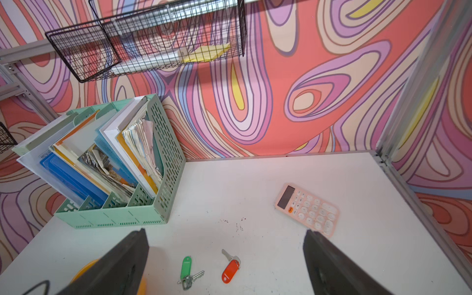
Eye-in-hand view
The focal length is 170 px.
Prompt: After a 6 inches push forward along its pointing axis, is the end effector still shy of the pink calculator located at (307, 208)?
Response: yes

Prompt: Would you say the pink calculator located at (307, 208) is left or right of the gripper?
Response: I'm going with right.

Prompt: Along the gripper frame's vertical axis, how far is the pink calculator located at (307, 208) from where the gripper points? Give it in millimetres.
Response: Shift 241 millimetres down.

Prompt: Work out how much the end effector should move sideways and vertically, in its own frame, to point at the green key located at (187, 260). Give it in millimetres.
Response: Shift 102 millimetres to the left and 329 millimetres down.

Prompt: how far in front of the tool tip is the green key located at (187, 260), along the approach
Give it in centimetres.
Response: Roughly 18.6 centimetres ahead of the tips.

